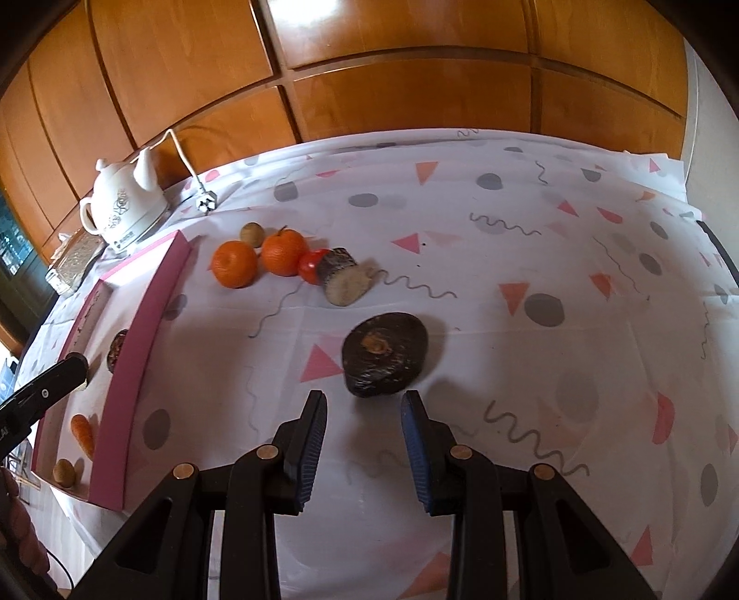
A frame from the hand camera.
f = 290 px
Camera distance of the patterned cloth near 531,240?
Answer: about 20.7 cm
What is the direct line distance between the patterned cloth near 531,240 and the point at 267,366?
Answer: about 23.1 cm
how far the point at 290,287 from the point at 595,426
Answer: about 22.9 cm
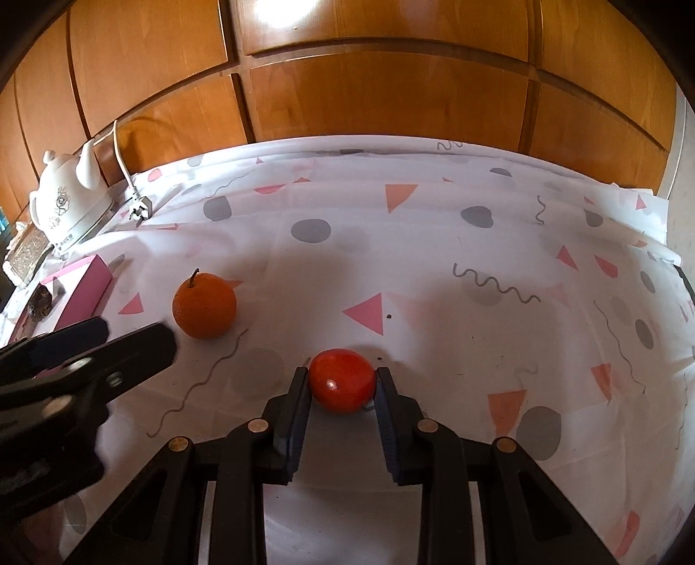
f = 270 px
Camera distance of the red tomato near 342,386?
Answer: about 10.6 cm
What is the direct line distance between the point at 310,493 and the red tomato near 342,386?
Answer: about 5.1 cm
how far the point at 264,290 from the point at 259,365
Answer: about 5.4 cm
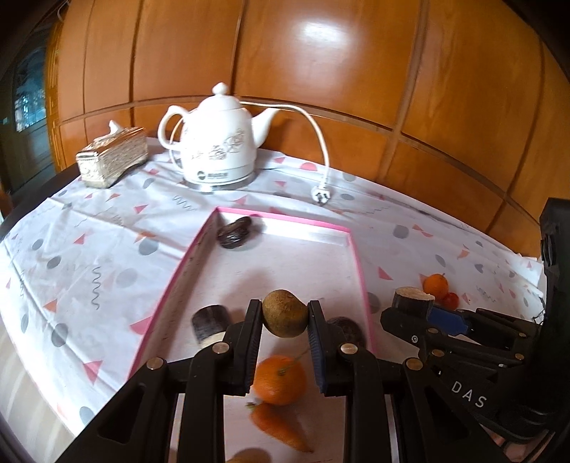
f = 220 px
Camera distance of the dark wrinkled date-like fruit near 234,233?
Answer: about 24.6 cm
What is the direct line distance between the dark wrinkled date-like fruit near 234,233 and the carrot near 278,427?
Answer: about 20.1 cm
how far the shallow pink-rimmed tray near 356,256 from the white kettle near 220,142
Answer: about 27.4 cm
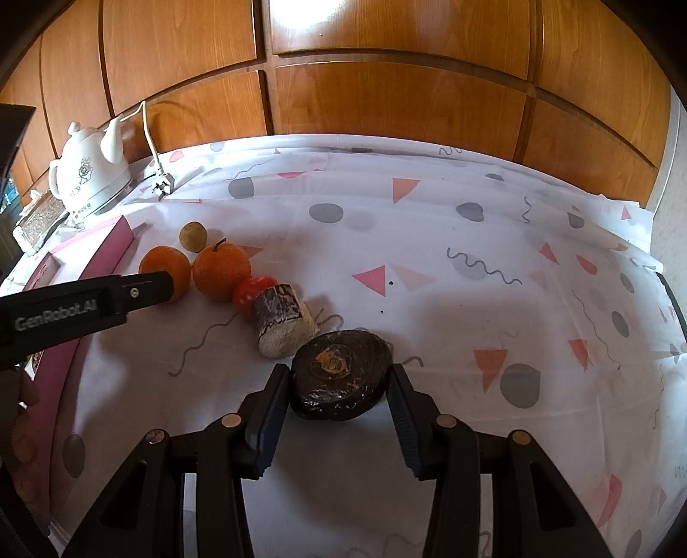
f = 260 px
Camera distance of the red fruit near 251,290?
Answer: about 14.5 cm
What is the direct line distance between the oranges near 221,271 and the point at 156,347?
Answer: about 6.7 cm
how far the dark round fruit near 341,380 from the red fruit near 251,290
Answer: about 7.6 cm
